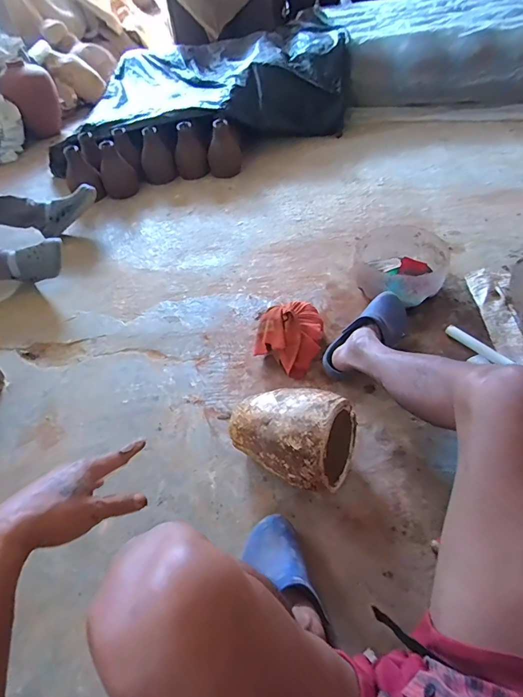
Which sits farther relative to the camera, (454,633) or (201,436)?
(201,436)

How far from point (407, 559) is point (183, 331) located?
2.496 feet

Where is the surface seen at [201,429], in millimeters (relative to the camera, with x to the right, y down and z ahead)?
(-134, 182, 893)

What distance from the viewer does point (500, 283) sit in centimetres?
109.8

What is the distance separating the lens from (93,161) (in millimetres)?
1695

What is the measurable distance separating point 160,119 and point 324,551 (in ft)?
5.482

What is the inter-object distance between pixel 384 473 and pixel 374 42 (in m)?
2.103

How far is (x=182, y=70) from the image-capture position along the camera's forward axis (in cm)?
202.4

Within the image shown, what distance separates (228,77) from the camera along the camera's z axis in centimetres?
182.5

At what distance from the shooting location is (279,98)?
5.981 ft

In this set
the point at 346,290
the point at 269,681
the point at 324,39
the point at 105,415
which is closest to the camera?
the point at 269,681

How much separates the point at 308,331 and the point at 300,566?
0.519m

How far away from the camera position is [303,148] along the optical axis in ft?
6.213

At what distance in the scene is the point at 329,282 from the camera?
118.7cm

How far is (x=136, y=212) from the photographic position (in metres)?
1.626

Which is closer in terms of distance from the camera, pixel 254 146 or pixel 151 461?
pixel 151 461

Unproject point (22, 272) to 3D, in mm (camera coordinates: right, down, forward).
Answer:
(-749, -238, 1251)

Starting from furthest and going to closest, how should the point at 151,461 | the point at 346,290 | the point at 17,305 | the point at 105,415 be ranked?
the point at 17,305, the point at 346,290, the point at 105,415, the point at 151,461

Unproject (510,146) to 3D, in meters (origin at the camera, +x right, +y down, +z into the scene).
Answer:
(1.065, -0.862, 1.704)

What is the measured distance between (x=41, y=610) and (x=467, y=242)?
1417mm

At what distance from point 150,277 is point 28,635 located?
94.6 cm

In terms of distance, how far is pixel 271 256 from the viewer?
1.309 m

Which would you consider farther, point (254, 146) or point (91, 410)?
point (254, 146)
